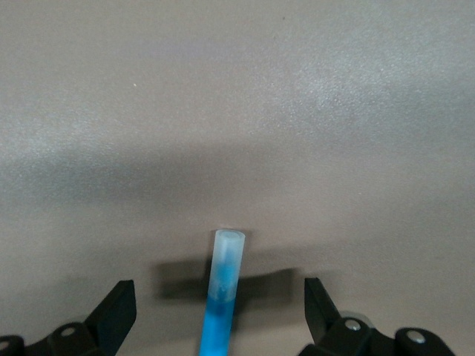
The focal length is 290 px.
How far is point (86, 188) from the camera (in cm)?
15.0
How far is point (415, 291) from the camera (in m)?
0.16
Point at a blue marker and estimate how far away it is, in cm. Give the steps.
Location: (223, 297)
Endpoints: (207, 291), (235, 295)
Size in the image = sqrt((235 - 207)**2 + (295 - 291)**2) = 28 px
Actual size ~ 1.5 cm
Distance from the camera = focal length * actual size / size in the image = 290 * 1.5 / 28 = 15.5 cm
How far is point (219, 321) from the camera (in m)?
0.15
